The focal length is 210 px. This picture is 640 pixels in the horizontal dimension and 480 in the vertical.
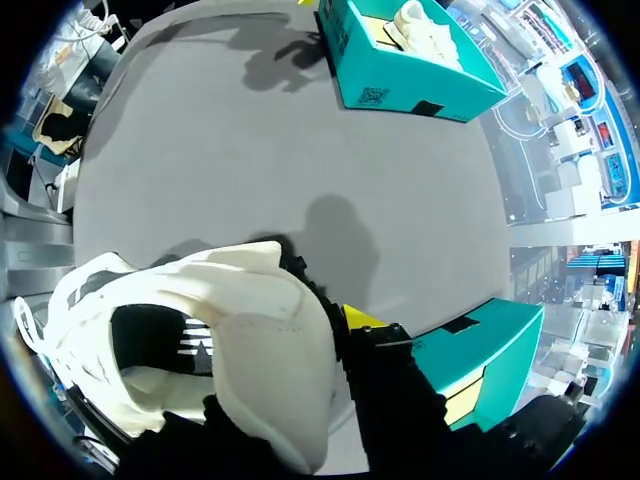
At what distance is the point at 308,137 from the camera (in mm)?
298

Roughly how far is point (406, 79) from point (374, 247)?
25.4cm

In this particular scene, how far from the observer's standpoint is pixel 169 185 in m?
0.26

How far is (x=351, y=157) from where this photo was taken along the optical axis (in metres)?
0.31

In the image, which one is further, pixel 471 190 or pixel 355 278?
pixel 471 190

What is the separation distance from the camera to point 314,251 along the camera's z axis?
288 millimetres

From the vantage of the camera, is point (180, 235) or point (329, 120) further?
point (329, 120)

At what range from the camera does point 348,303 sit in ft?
0.95

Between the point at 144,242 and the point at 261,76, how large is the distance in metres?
0.34

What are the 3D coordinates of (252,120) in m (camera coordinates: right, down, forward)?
(-0.112, -0.172, 0.287)

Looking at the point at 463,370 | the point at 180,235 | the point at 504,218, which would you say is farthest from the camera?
the point at 504,218

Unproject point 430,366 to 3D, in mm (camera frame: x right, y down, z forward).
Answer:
(139, 178, 210)

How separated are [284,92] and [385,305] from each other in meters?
0.38

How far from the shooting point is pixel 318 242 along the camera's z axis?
290mm

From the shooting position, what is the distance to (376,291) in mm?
298

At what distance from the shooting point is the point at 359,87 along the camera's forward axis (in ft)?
0.84

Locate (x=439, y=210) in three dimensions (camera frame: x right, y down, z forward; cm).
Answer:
(19.6, -3.4, 32.4)

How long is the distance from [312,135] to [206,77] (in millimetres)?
253

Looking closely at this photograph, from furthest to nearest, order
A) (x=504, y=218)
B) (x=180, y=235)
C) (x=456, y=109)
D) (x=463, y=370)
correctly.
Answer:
1. (x=504, y=218)
2. (x=456, y=109)
3. (x=180, y=235)
4. (x=463, y=370)

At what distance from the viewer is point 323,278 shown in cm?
28.8

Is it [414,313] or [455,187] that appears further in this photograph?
[455,187]

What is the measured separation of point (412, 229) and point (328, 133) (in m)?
0.20

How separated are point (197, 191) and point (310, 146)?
18.1 centimetres
